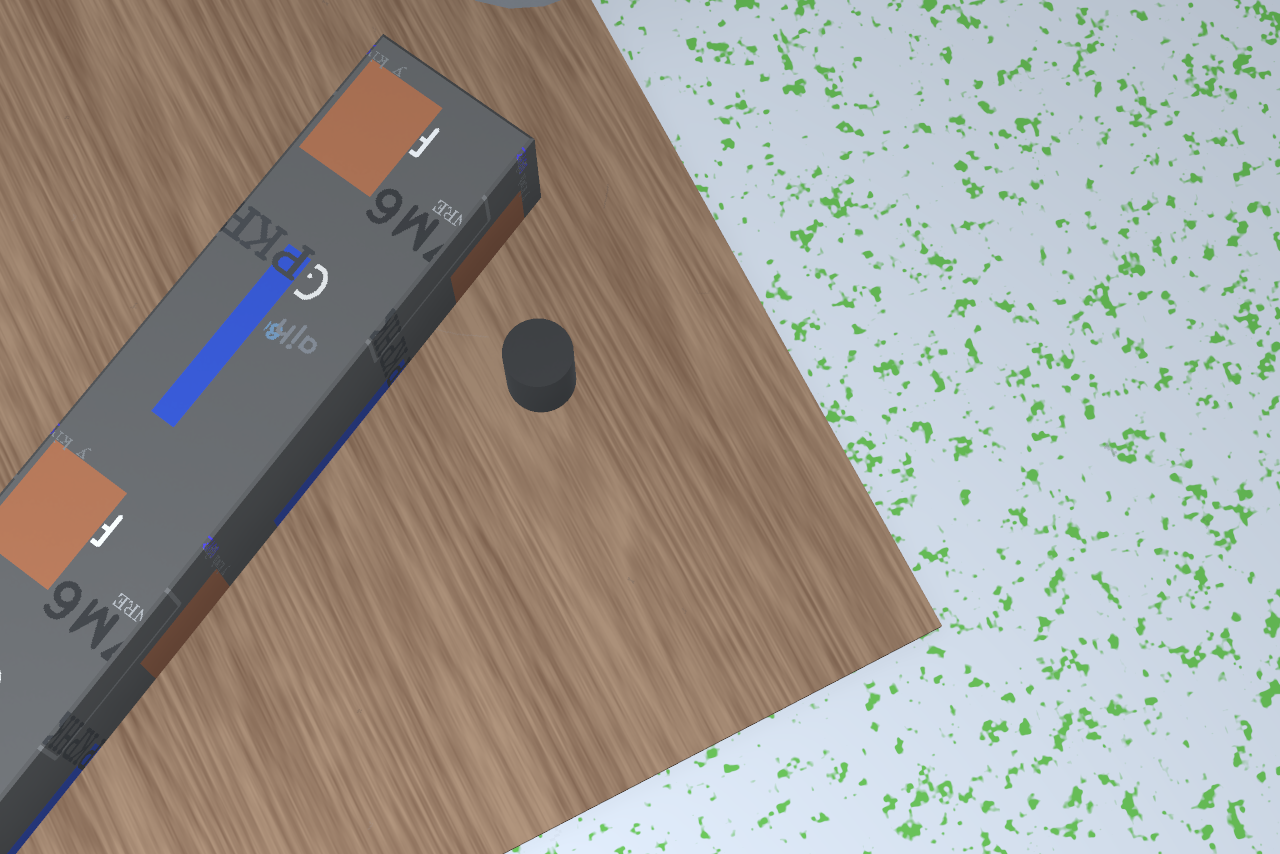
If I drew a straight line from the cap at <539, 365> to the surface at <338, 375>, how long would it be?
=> About 5 centimeters
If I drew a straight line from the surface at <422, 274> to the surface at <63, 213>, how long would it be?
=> About 10 centimeters
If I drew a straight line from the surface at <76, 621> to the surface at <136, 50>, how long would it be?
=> About 16 centimeters
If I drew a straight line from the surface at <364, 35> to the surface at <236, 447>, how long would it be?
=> About 13 centimeters
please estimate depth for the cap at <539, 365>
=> About 59 centimeters
